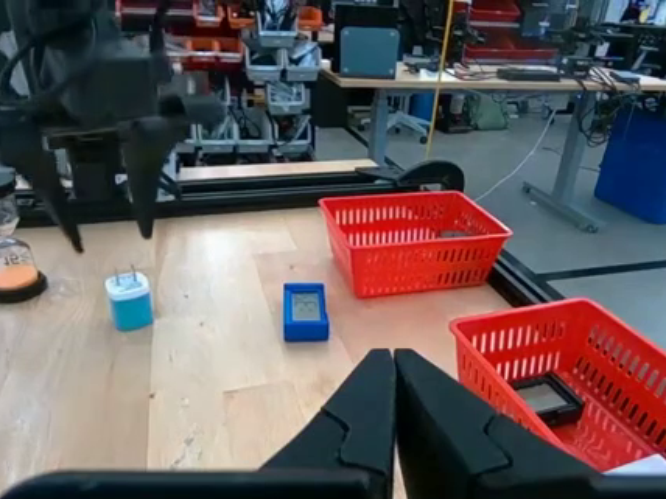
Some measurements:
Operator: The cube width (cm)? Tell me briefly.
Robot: I'd say 2.8 cm.
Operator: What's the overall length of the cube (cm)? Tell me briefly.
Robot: It measures roughly 4.5 cm.
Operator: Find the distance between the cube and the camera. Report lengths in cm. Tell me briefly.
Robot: Roughly 38.3 cm from the viewpoint.
